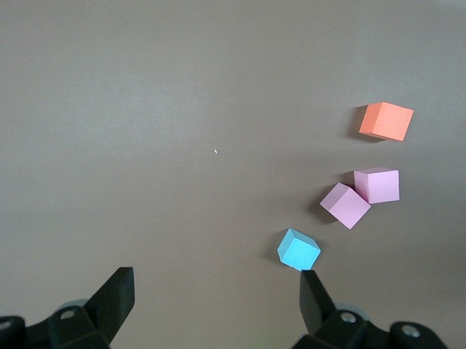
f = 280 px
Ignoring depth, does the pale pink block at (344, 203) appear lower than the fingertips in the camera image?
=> no
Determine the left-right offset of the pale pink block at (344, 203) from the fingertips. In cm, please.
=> 22.3 cm to the right
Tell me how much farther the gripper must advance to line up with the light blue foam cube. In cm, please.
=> 39.3 cm
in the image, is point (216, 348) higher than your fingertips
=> no
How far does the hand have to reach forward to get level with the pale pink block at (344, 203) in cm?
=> 38.8 cm
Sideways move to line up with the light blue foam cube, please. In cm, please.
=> 13.7 cm to the right
